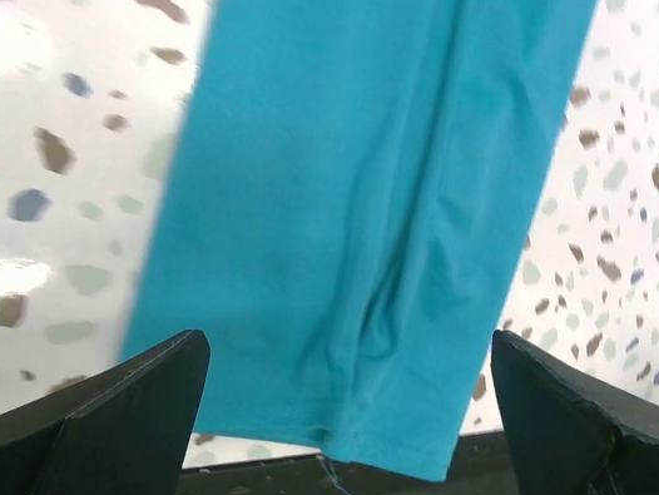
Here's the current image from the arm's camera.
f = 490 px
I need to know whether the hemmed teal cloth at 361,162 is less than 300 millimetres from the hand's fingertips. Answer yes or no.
yes

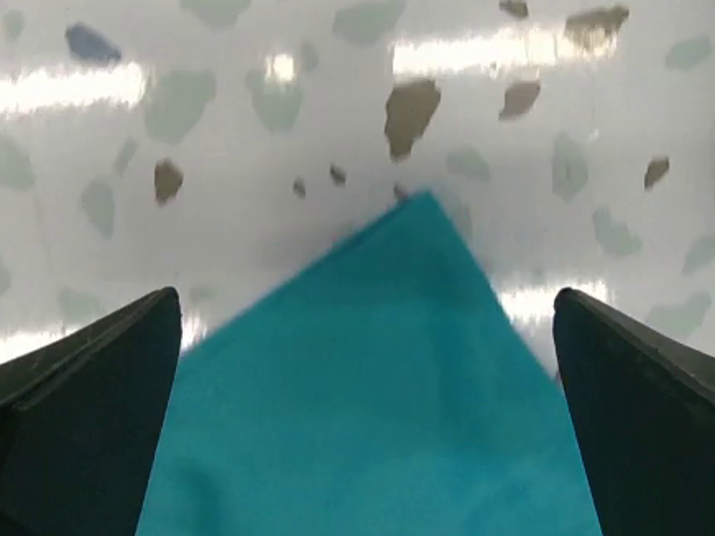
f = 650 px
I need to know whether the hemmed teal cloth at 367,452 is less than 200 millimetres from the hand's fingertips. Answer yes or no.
yes

